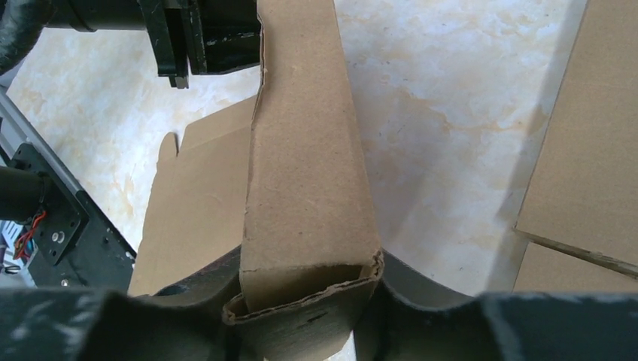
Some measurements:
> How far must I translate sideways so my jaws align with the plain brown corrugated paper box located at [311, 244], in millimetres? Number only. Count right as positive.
2
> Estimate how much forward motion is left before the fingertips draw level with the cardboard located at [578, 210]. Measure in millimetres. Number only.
13
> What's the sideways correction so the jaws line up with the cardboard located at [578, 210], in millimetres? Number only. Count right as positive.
135
